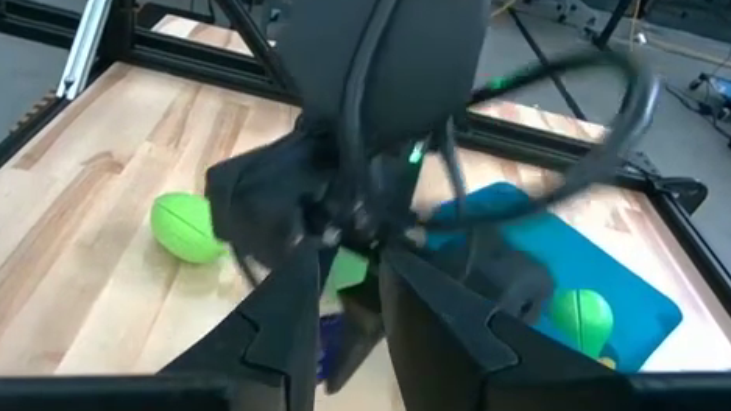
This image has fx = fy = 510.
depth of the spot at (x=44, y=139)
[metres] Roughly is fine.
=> around 0.47 m
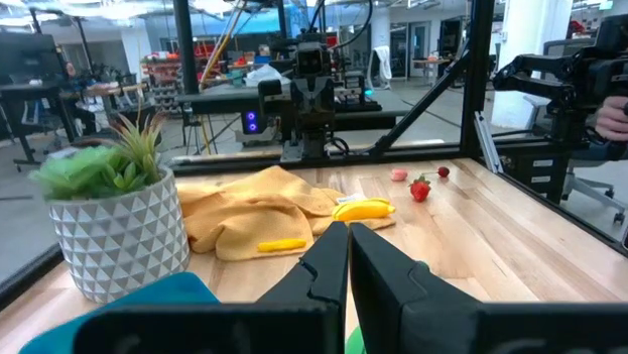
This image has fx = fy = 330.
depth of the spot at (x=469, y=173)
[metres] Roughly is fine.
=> around 0.64 m
